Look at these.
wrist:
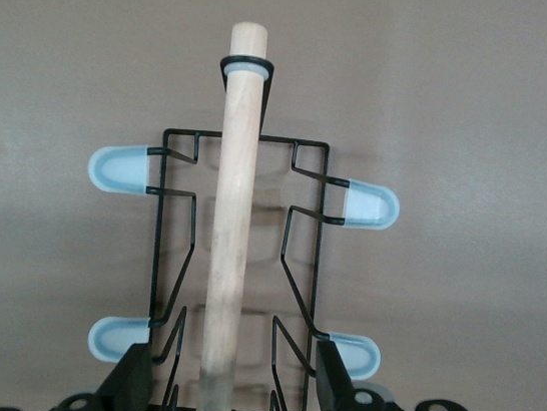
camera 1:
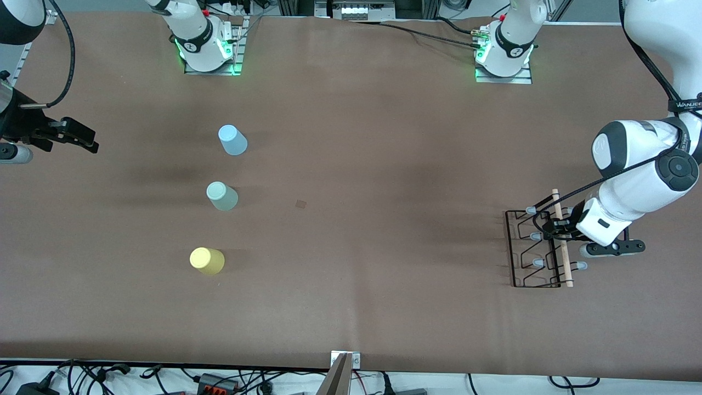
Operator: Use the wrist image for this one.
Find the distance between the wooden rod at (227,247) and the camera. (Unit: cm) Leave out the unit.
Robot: 14.1
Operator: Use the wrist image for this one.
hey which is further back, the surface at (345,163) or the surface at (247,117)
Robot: surface at (345,163)
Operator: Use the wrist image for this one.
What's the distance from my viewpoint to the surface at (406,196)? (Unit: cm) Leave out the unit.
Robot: 32.3
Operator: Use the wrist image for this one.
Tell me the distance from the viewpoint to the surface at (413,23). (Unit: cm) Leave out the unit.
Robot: 32.1
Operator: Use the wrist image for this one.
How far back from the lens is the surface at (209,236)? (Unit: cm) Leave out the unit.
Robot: 31.2
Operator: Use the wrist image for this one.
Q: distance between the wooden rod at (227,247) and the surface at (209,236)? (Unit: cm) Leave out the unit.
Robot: 17.6
